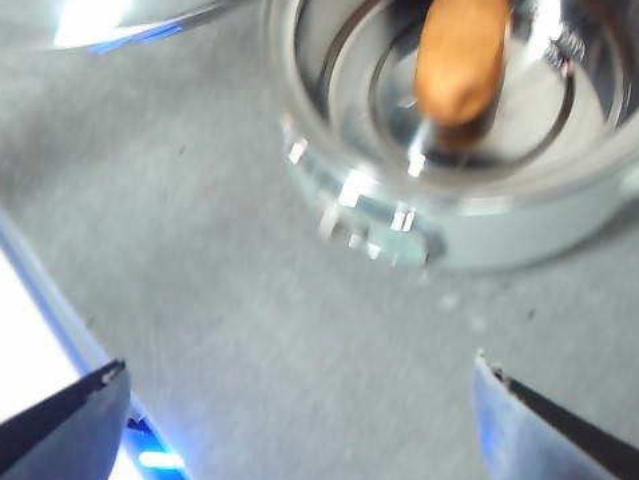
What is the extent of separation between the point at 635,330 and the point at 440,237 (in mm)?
157

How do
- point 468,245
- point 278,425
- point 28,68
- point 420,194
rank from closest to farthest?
point 420,194, point 468,245, point 278,425, point 28,68

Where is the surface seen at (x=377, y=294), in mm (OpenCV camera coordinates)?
(42, 40, 433)

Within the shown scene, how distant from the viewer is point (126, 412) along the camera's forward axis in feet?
0.366

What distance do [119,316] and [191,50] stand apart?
0.776ft

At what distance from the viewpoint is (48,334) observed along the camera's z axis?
1.564 feet

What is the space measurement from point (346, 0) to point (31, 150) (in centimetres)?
31.4

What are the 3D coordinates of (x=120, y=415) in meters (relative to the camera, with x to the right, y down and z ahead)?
(-0.038, 0.034, 0.115)

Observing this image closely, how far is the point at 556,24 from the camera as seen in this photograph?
1.352ft

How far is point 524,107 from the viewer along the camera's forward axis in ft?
1.367

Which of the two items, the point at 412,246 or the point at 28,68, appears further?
the point at 28,68

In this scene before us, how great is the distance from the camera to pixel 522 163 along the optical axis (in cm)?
39.9

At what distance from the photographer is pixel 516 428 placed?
0.341 feet

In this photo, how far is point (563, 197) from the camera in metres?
0.298

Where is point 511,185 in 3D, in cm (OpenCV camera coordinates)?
(9.5, -2.7, 30.2)

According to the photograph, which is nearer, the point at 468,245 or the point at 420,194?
the point at 420,194

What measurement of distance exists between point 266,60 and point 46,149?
27.5cm

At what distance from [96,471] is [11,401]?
1.387 feet

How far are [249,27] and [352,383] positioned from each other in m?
0.312

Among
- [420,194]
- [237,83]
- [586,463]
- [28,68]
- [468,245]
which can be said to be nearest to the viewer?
[586,463]

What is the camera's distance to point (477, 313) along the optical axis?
415 mm

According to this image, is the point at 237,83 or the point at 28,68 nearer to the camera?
the point at 237,83

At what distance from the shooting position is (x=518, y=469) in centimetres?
10.4
